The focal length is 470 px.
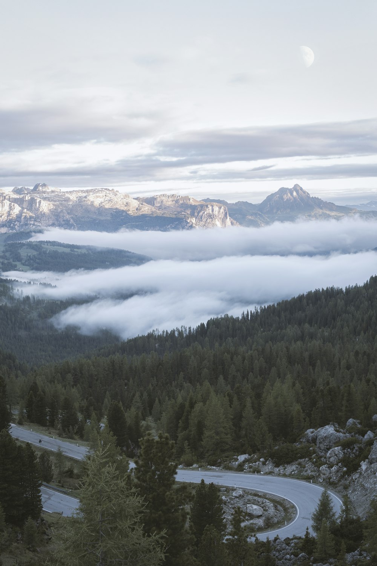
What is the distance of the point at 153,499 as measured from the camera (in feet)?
105

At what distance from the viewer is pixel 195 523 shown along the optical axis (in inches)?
1705

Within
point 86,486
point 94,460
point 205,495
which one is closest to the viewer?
point 86,486

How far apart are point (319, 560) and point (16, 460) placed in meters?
30.8

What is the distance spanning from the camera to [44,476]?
213 feet

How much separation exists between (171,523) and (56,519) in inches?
982

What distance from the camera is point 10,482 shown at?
47.9 metres

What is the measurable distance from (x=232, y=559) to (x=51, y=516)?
90.8 feet

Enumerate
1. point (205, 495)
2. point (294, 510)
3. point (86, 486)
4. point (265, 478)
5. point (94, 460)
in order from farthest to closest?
point (265, 478) → point (294, 510) → point (205, 495) → point (94, 460) → point (86, 486)

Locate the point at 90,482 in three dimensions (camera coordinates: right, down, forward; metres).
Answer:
(-4.49, 9.15, 21.80)

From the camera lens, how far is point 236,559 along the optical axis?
35531mm

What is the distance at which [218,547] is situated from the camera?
1316 inches

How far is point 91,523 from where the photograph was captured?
21094mm

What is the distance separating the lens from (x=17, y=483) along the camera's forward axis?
48469 millimetres

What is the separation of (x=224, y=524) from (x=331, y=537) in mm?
10264

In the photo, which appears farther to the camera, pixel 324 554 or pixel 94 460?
pixel 324 554

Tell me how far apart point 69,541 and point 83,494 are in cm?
222

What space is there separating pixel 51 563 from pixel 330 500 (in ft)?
123

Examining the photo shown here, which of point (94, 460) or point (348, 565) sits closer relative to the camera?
point (94, 460)

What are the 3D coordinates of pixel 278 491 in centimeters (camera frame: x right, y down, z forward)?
(1251, 2906, 6631)

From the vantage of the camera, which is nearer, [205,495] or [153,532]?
[153,532]

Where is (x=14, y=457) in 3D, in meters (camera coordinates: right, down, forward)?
(-18.03, 18.03, 49.19)

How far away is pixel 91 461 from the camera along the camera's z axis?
24750mm
